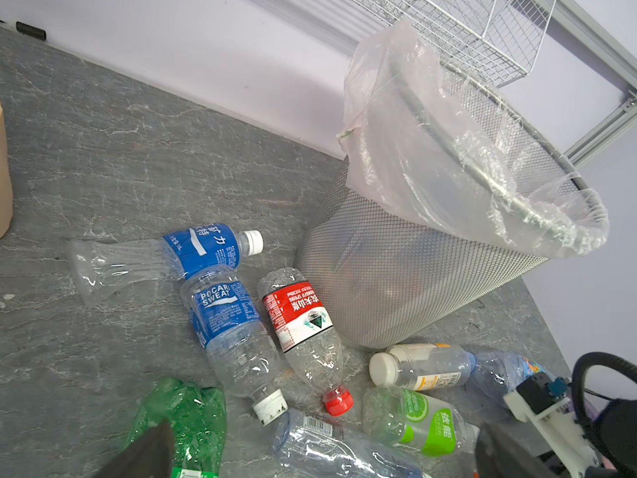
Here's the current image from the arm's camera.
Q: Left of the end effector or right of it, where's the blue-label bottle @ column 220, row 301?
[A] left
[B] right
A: A
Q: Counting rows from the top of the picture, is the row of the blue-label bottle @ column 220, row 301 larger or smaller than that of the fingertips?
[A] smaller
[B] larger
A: A
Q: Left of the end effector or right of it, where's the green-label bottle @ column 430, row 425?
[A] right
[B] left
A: A
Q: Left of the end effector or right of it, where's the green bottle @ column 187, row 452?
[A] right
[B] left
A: B
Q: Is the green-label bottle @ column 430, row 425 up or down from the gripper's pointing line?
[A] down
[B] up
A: A
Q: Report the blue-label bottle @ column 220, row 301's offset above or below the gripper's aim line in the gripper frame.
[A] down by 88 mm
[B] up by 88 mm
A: A
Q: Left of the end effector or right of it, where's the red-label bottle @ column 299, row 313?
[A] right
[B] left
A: B
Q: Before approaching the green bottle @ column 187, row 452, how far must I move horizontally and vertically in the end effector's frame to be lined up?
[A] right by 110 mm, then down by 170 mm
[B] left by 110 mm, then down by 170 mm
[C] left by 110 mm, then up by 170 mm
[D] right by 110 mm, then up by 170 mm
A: B
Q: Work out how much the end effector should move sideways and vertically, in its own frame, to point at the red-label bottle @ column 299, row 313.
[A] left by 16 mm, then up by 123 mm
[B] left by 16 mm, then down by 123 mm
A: B
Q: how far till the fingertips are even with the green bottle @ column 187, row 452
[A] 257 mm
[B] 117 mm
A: B
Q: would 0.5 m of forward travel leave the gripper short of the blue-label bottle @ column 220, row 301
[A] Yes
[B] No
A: B
